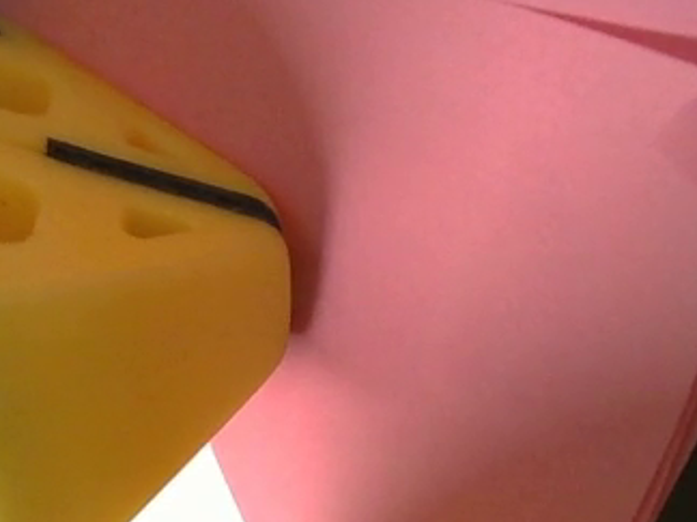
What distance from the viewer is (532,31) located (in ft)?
0.223

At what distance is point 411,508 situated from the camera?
8.3 centimetres

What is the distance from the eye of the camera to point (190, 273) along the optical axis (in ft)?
0.224

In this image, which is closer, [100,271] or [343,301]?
[100,271]

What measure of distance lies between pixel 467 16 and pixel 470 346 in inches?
1.10

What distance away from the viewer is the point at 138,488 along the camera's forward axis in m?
0.072

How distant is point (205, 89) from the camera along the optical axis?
8.4cm

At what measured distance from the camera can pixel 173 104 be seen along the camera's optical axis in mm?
86

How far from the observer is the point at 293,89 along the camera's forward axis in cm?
7.9

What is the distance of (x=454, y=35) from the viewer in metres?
0.071

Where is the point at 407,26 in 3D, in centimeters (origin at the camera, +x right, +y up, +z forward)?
(0.5, 1.9, 7.3)

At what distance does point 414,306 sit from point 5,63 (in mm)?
46

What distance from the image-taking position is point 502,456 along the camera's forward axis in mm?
76

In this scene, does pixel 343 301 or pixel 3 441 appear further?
pixel 343 301

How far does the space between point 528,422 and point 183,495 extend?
0.157ft

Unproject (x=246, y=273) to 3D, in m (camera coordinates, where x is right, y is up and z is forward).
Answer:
(-0.009, -0.001, 0.074)

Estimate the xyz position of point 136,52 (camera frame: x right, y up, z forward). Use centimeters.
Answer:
(-2.1, 2.1, 8.6)

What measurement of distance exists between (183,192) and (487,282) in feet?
0.093

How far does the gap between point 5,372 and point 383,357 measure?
1.46 inches

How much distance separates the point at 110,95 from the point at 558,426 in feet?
0.177
